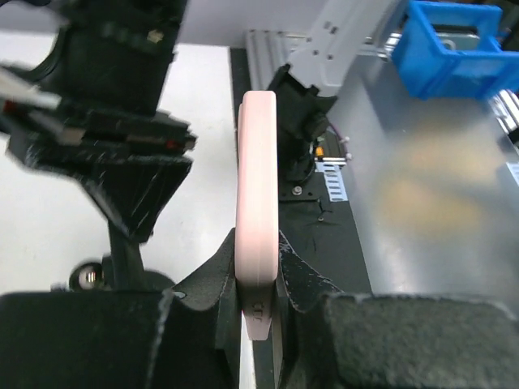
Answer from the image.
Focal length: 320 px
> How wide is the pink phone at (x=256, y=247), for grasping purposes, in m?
About 0.012 m across.
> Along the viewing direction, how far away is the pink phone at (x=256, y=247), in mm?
That's 90 mm.
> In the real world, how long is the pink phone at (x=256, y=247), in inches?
Best guess, 3.7 in.
